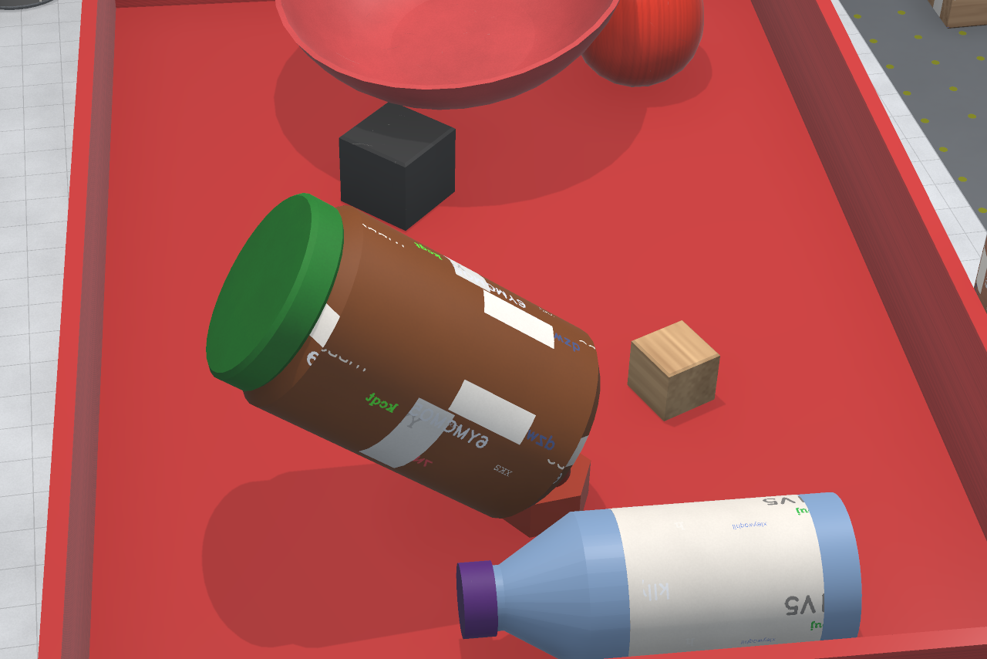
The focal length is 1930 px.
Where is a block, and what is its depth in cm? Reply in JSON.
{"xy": [673, 370], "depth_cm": 87.4}
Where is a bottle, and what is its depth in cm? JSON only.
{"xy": [674, 579], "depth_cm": 74.0}
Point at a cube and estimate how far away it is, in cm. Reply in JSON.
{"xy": [397, 165], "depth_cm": 97.0}
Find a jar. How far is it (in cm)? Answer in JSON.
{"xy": [404, 356], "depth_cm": 73.5}
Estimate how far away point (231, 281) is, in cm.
77.9
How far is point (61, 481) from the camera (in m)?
0.751
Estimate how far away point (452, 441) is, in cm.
75.5
